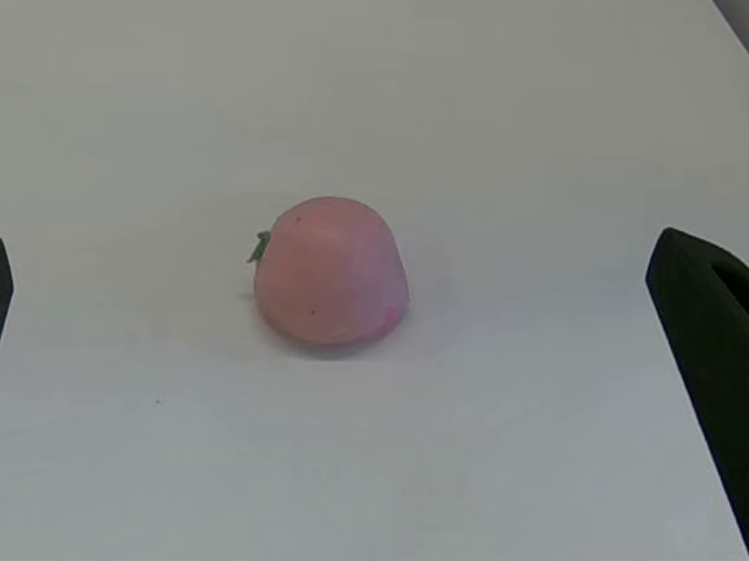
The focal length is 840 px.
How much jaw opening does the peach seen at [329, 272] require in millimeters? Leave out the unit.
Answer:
60
